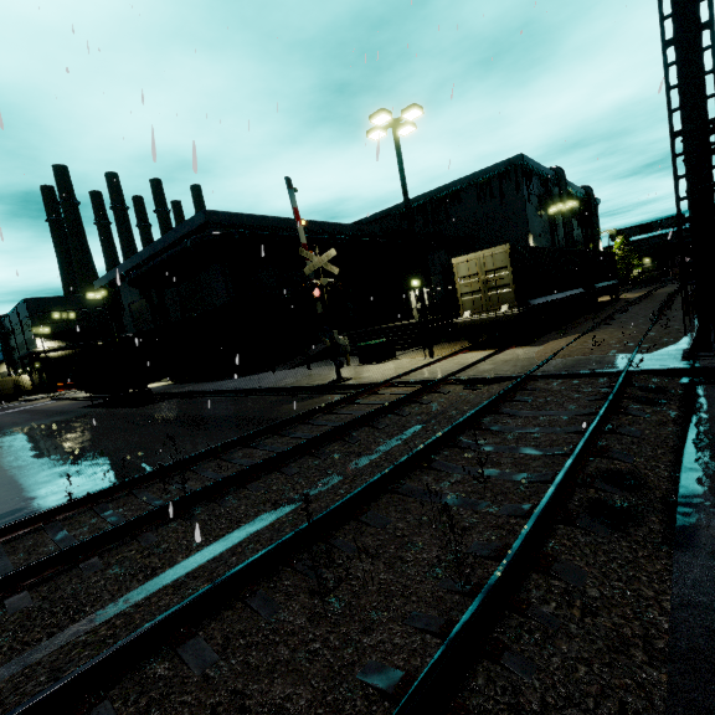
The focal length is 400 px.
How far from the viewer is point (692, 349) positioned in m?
8.92

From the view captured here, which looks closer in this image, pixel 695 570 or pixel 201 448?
pixel 695 570

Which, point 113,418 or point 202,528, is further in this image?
point 113,418

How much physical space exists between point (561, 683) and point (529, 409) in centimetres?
600

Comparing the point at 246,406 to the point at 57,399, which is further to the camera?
the point at 57,399

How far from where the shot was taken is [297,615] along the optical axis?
3248 mm

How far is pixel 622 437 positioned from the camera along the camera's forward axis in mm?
5648

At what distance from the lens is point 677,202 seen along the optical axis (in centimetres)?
912

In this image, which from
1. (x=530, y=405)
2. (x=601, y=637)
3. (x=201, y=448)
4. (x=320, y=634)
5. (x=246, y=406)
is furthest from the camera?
(x=246, y=406)

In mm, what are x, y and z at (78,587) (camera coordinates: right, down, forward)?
(-3063, 2536, 4283)

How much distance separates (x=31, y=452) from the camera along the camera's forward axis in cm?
1371

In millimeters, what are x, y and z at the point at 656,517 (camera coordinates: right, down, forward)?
(2892, 1550, 3826)

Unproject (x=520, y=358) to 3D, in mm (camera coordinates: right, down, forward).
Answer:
(5391, 38, 13154)

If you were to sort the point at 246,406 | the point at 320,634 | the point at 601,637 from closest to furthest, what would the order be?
1. the point at 601,637
2. the point at 320,634
3. the point at 246,406

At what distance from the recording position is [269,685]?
8.58ft

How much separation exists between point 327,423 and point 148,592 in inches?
225

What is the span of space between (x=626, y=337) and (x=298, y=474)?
11956 mm

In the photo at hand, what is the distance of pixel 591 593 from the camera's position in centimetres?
296

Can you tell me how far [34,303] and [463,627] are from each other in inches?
3099

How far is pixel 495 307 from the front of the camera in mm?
16973

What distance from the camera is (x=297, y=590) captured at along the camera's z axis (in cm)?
356

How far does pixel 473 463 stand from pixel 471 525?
168 centimetres

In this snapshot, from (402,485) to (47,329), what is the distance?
244 ft
